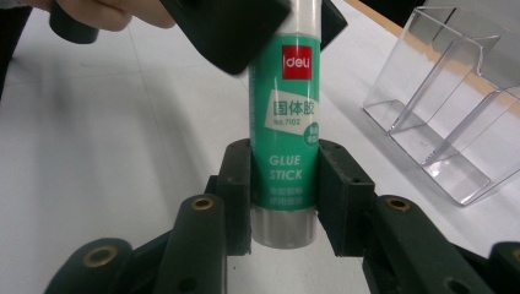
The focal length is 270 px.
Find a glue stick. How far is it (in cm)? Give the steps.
Location: (287, 135)
Endpoints: (250, 123), (318, 124)
Size in pixels = √((318 − 250)² + (124 − 123)²) = 68 px
Real size ≈ 2.2 cm
Depth = focal length × real size ÷ size in pixels = 270 × 2.2 ÷ 68 = 8.7 cm
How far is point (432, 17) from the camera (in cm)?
21.8
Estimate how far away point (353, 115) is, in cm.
26.8
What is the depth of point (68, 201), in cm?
16.3
